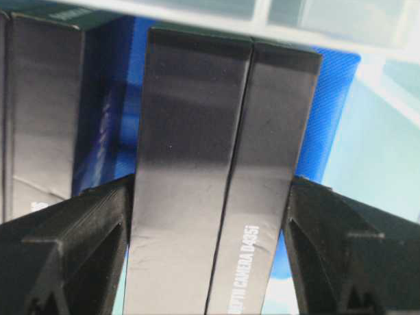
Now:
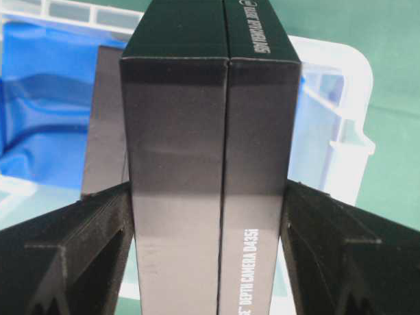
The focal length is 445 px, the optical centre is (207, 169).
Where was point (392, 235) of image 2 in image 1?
on the gripper
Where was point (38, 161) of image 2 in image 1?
out of view
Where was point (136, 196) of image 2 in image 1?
moved
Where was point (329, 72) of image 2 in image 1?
out of view
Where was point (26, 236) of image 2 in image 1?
on the gripper
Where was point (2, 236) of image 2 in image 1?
on the gripper
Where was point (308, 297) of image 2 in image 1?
on the gripper
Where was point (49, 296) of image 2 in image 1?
on the gripper
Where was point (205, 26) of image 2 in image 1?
out of view
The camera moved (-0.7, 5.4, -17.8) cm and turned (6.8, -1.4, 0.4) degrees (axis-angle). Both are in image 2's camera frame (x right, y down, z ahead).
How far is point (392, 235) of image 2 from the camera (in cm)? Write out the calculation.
In image 1: it moves with the camera, so can't triangulate
Estimated depth ≈ 9.8 cm
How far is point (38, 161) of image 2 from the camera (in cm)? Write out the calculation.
In image 1: out of view, so can't triangulate
Estimated depth ≈ 46.8 cm
